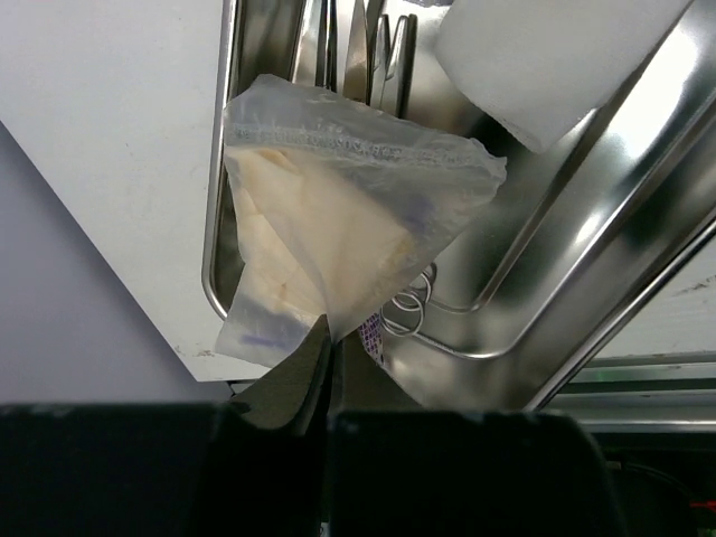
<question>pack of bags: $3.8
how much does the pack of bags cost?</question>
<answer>the pack of bags costs $3.8.</answer>
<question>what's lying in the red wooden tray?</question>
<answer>the tray is silver metal, not red wood</answer>
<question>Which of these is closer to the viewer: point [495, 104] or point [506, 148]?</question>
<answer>point [495, 104]</answer>
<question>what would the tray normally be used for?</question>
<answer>it's used for holding and carrying tools or other items together.</answer>
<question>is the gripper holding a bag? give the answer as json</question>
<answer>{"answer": "yes"}</answer>
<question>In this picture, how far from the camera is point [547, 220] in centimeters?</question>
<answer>18.1 cm</answer>
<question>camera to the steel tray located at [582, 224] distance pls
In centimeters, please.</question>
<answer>17.7 cm</answer>
